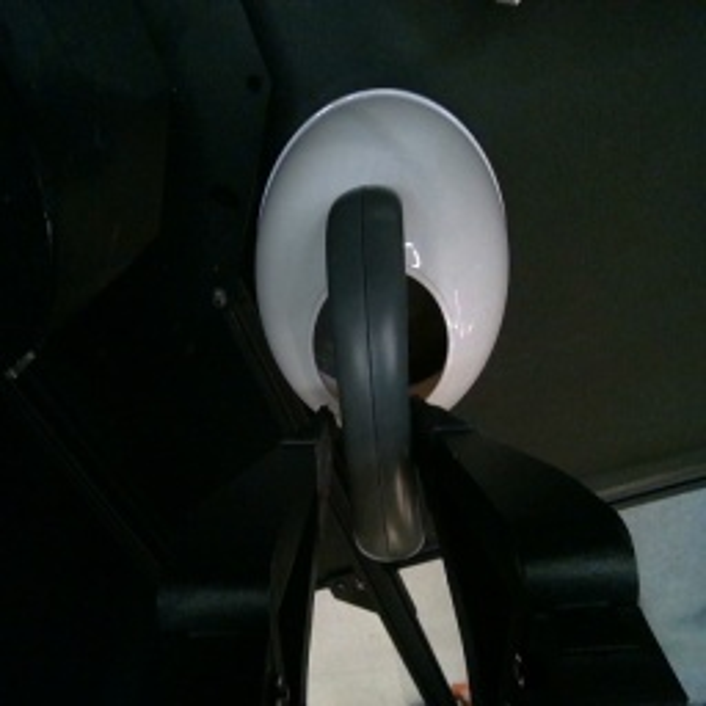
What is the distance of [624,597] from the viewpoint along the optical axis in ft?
0.230

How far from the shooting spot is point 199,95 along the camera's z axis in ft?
0.613

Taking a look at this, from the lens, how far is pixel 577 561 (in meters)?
0.070

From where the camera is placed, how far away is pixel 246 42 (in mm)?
177

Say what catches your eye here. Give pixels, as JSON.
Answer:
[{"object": "kettle", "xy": [384, 257]}]

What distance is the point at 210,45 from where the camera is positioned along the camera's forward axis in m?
0.179

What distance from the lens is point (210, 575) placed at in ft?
0.232
